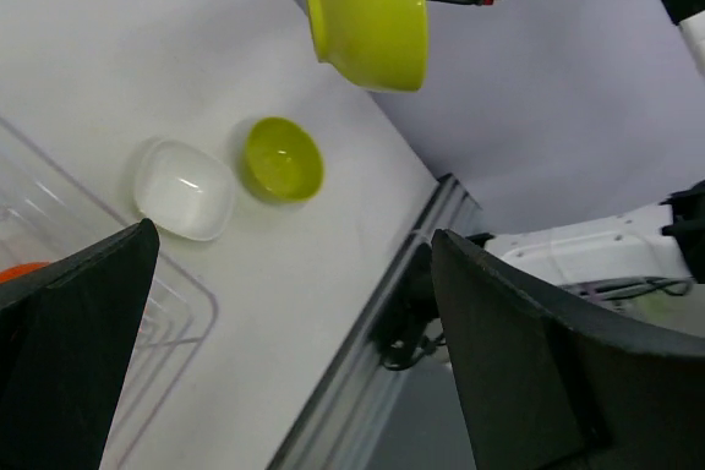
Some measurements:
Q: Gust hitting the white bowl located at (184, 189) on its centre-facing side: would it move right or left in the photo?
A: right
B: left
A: B
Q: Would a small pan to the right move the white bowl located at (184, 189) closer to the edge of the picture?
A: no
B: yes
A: B
